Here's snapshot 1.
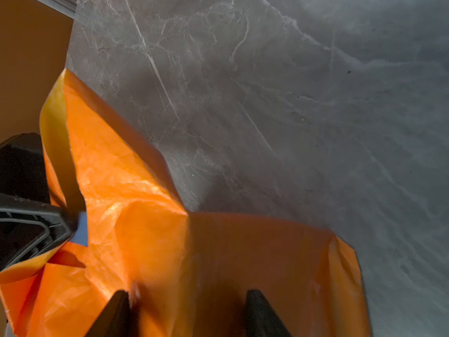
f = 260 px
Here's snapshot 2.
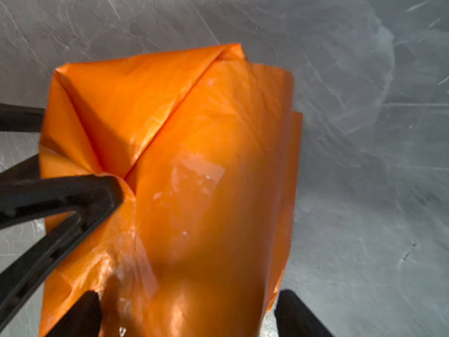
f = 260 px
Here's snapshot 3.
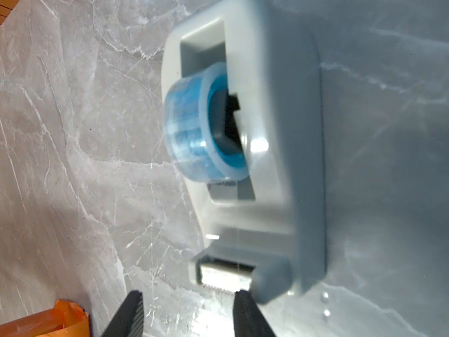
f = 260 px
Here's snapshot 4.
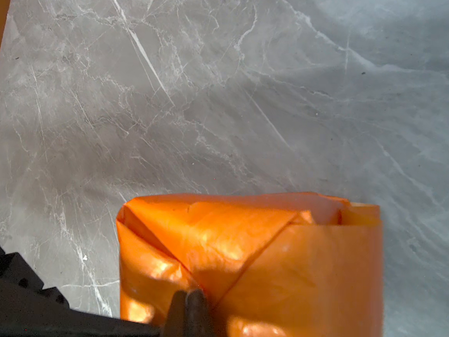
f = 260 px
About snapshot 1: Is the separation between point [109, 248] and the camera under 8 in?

Yes

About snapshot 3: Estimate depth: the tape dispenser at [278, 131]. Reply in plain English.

Approximately 3.7 in.

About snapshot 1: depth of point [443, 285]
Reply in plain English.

Around 5.7 in.

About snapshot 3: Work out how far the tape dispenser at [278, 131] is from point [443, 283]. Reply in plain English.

It's about 3.1 in.

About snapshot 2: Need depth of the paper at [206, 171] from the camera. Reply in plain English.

Close to 3.4 in.

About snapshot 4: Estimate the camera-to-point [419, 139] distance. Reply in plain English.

About 7.4 in from the camera.

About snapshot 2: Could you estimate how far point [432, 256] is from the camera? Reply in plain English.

7.4 in.

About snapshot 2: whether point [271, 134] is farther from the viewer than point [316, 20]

No

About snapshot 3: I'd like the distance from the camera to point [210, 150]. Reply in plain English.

Estimated at 3.6 in.

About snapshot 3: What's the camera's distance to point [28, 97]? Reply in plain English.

About 13.3 in.

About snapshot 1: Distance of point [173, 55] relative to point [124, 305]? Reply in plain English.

About 11.2 in apart.

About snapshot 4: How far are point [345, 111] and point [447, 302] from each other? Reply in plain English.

Best guess: 4.8 in.

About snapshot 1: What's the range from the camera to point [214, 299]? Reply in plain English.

It's 3.2 in away.

